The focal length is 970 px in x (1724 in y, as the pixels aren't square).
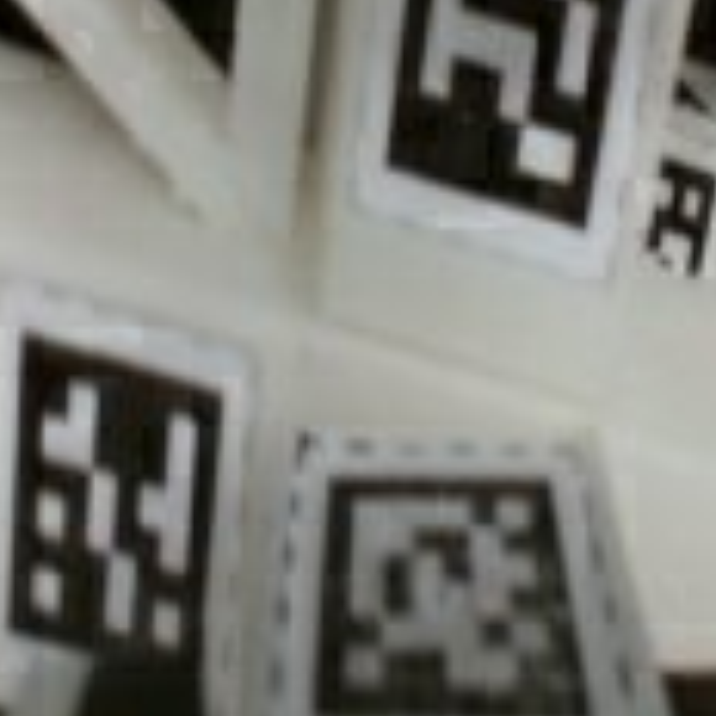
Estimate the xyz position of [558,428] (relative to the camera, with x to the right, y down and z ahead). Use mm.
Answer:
(21, 4, 101)

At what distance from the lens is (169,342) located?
0.319ft

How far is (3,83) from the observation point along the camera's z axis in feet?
0.373

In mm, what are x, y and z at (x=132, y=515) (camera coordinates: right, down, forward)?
(-23, 9, 102)

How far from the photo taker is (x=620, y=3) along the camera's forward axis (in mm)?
90

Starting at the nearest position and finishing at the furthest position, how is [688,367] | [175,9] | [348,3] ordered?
[348,3]
[688,367]
[175,9]

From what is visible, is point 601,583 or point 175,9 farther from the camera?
point 175,9

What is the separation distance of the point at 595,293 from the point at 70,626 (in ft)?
0.190

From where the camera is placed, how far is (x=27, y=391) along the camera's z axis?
3.86 inches

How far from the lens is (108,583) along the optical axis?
10.4 centimetres

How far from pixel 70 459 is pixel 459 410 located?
1.56 inches

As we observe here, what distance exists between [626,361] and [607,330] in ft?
0.039

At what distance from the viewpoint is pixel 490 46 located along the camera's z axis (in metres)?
0.091

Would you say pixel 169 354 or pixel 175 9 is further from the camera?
pixel 175 9

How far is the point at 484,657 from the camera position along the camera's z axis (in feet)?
0.224

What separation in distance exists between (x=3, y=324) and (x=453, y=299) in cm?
4.5

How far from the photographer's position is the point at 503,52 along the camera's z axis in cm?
9.1

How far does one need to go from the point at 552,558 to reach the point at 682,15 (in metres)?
0.035

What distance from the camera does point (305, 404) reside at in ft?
0.326

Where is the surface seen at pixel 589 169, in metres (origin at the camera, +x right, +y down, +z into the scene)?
(0.022, -0.010, 0.094)

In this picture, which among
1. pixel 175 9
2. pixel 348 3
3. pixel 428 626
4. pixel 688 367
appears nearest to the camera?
pixel 428 626
